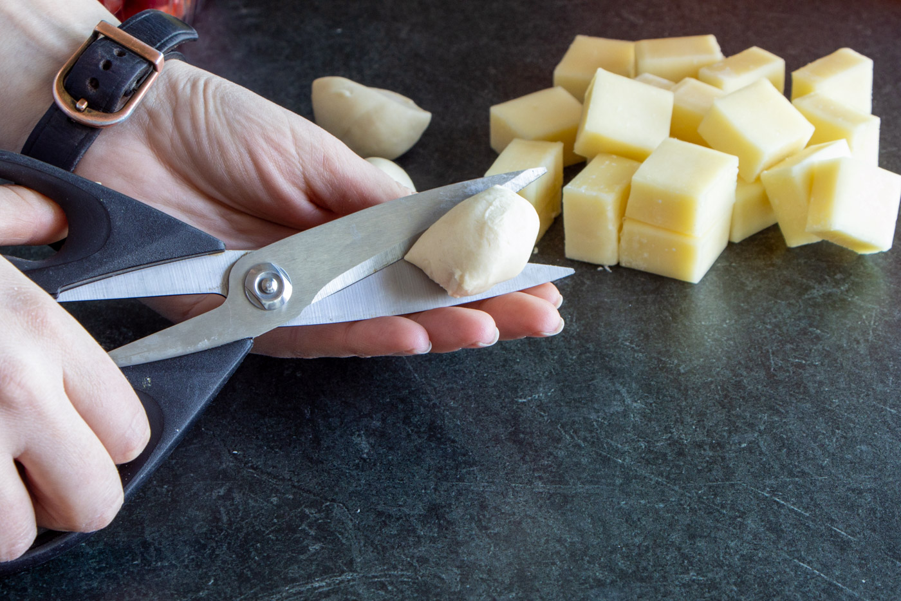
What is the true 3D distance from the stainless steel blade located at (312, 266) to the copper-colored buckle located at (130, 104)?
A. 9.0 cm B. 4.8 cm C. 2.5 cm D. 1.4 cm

A

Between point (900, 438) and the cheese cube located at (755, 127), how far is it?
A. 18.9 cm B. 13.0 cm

B

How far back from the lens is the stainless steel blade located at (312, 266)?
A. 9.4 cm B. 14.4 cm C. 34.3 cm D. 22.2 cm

C

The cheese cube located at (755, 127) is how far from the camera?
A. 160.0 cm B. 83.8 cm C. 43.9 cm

C

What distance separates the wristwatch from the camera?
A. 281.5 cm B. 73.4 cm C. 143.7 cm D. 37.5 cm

D

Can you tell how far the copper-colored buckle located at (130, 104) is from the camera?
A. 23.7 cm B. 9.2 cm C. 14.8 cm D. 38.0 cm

D

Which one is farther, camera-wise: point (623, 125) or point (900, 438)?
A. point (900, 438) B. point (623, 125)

B

